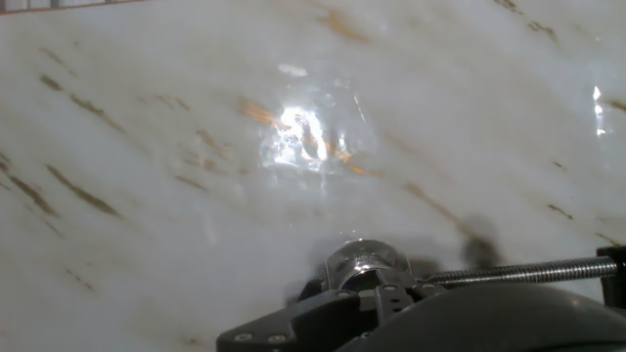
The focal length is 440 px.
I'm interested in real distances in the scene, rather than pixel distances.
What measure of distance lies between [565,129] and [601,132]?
0.028m

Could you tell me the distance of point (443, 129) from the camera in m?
0.355

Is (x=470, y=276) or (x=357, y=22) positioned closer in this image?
(x=470, y=276)

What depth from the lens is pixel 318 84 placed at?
35.6cm

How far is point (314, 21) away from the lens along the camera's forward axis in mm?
358

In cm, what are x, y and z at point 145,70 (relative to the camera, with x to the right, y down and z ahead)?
(-14.0, -8.6, 35.7)

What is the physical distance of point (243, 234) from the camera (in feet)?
1.158

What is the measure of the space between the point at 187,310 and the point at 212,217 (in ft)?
0.248

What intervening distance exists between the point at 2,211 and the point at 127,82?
14.3 cm

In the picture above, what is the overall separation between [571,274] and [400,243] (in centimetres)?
12.9

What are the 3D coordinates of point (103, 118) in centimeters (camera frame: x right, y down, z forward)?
(-17.3, -4.7, 35.5)

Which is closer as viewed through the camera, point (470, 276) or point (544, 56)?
point (470, 276)

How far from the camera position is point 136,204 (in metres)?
0.353

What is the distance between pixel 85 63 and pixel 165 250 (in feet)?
0.538

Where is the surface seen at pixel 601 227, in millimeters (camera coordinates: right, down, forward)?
(224, 39, 353)

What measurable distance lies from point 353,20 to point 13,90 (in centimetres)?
28.0

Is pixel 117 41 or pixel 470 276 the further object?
pixel 117 41

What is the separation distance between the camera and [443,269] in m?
0.352

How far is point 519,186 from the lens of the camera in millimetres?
354

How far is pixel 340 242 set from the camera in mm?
353

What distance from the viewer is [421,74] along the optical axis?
0.357m
